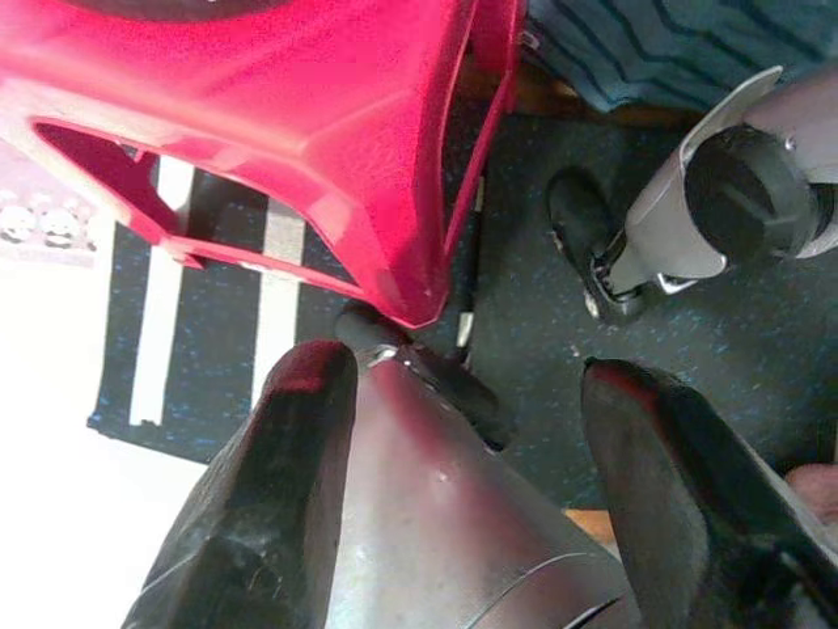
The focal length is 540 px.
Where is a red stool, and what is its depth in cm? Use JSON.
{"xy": [309, 101], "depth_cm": 21.1}
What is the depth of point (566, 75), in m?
0.618
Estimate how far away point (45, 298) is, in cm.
65.6
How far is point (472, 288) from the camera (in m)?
0.687
